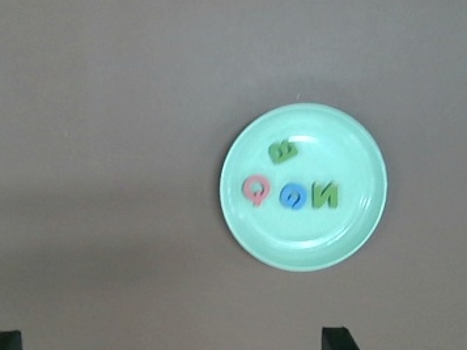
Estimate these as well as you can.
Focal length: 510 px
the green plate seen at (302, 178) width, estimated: 200 millimetres.
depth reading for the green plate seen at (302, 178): 612 millimetres.
